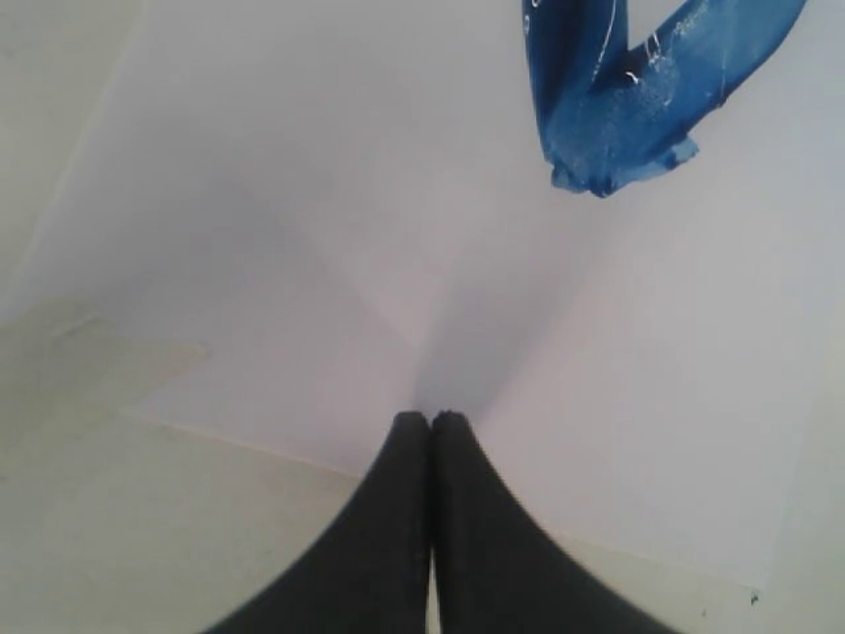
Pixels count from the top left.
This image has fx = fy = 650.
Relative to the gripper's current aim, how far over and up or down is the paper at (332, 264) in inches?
left by 0.7 / up by 1.3
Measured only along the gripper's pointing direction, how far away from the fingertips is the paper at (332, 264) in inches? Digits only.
0.5
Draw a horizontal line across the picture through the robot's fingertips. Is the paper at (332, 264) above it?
yes
